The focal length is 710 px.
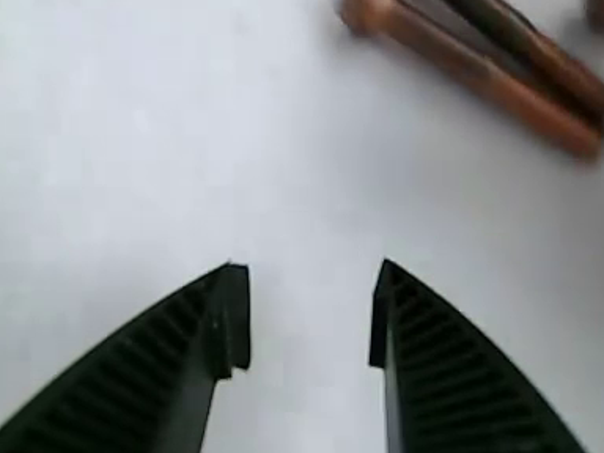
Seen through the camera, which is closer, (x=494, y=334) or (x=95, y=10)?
(x=494, y=334)

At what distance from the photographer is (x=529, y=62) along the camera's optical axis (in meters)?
0.17

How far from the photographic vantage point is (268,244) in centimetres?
18.1

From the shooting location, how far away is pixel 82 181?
0.645 ft

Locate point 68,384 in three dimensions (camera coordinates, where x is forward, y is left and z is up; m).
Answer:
(0.099, 0.032, -0.022)

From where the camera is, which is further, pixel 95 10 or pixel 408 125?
pixel 95 10

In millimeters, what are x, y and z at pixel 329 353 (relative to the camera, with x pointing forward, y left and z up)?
(171, -7, -30)

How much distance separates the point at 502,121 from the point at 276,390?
8.7 cm

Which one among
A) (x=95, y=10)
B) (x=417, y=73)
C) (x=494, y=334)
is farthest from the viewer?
(x=95, y=10)

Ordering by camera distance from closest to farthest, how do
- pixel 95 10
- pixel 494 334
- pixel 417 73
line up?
pixel 494 334 < pixel 417 73 < pixel 95 10

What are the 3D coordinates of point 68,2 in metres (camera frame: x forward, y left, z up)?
(0.215, 0.072, 0.069)

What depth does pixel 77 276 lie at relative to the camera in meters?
0.19

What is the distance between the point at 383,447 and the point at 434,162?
0.07 meters

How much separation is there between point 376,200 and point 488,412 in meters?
0.09

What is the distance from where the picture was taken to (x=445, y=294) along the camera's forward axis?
6.69 inches

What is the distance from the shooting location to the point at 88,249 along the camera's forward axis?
0.19 m

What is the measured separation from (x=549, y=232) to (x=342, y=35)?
7.6 centimetres

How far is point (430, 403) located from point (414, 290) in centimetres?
3.1

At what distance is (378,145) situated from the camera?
0.600ft

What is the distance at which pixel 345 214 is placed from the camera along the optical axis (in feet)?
0.59

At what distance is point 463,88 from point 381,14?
1.12 inches

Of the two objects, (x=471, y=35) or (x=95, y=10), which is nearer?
(x=471, y=35)

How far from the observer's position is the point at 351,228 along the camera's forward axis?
0.585 ft
